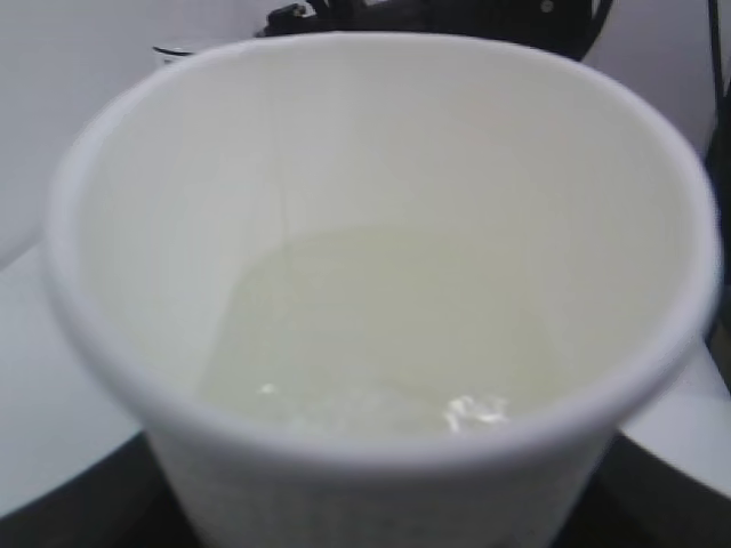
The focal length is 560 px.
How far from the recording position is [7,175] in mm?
526

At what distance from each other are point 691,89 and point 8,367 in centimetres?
113.8

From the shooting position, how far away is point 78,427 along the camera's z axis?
1.116ft

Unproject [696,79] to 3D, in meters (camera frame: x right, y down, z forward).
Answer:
(0.605, -0.323, 1.039)

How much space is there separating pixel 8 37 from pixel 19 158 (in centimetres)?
10.7

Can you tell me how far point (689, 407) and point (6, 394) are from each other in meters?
0.433

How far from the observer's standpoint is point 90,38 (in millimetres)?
558

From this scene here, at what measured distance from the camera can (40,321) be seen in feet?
1.419

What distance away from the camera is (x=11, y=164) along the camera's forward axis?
1.729ft

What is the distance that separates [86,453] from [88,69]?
0.400 metres

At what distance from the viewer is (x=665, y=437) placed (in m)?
0.330

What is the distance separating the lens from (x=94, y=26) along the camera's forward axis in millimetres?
557

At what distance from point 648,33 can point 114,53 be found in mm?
919

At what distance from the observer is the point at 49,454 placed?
0.324 meters

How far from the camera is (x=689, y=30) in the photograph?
100.7cm

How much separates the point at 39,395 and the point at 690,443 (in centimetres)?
39.9

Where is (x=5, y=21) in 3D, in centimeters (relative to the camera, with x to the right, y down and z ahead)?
(-30.9, -20.1, 48.5)

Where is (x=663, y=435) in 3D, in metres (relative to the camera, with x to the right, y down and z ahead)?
(0.174, 0.105, 0.331)
